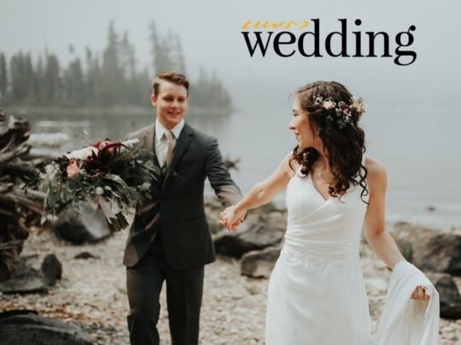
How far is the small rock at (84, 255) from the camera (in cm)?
809.8
